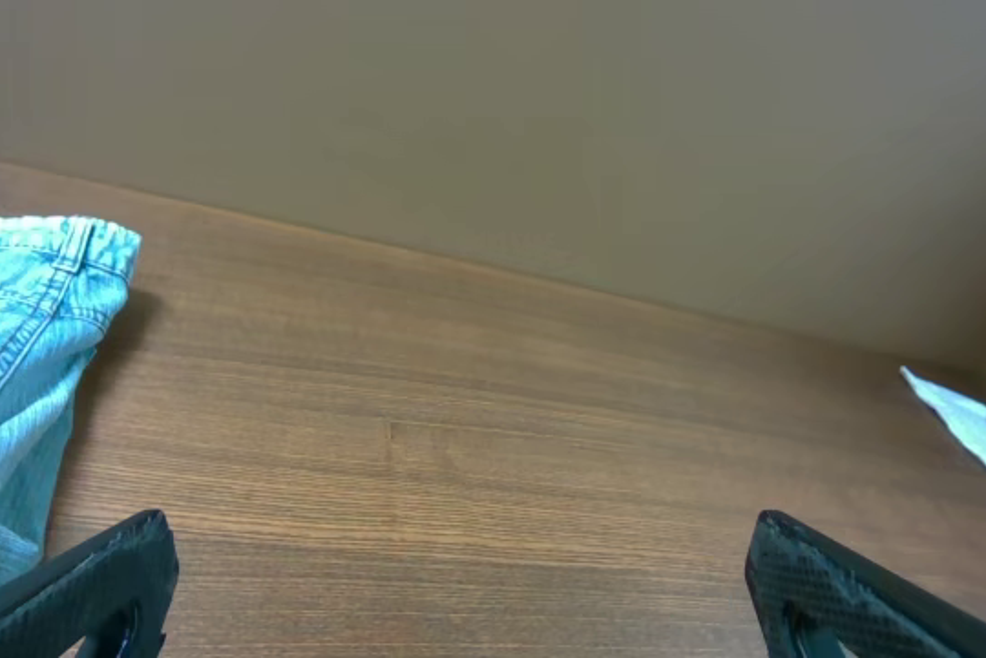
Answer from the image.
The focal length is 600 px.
Q: Relative to my gripper, is the stitched denim located at 4,289 on the left or the right?
A: Left.
Q: Please estimate how far the stitched denim located at 4,289 lies ahead of the gripper tips along its pointing axis. A rough figure will do.
A: 0.22m.
